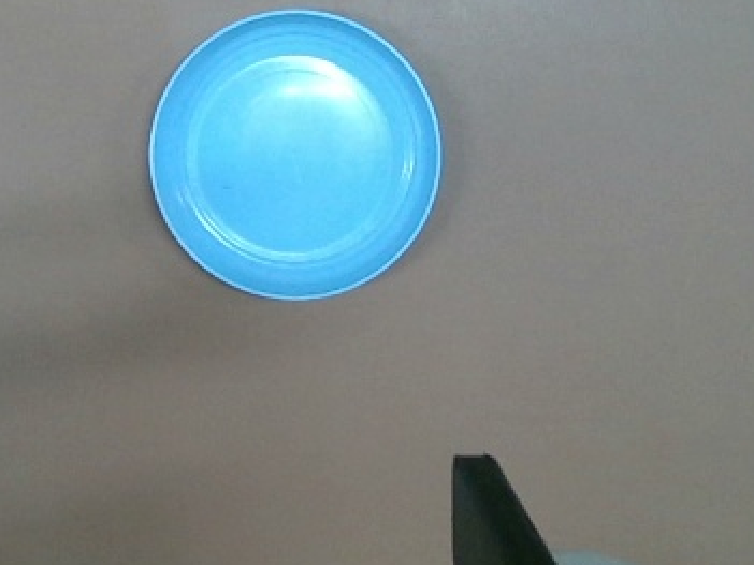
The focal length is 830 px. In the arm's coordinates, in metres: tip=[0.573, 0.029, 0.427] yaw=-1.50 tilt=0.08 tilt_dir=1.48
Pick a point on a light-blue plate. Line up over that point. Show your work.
Light-blue plate: pixel (293, 149)
Spot straight below the gripper: (289, 192)
Error right in the picture ~ 0.003 m
Error up in the picture ~ 0.031 m
Picture right, in the arm's axes = (cos(yaw), sin(yaw)) = (cos(-1.50), sin(-1.50)) = (0.071, -0.997)
Picture up, in the arm's axes = (-sin(yaw), cos(yaw)) = (0.997, 0.071)
Move = error right * picture right + error up * picture up = 0.003 * (0.071, -0.997) + 0.031 * (0.997, 0.071) = (0.031, -0.001) m
Target = tip + move = (0.573, 0.029) + (0.031, -0.001) = (0.604, 0.028) m
Distance to move = sqrt(0.031**2 + (-0.001)**2) = 0.031 m
Lined up before moving (within 0.02 m)? 0.031 >= 0.02, so no
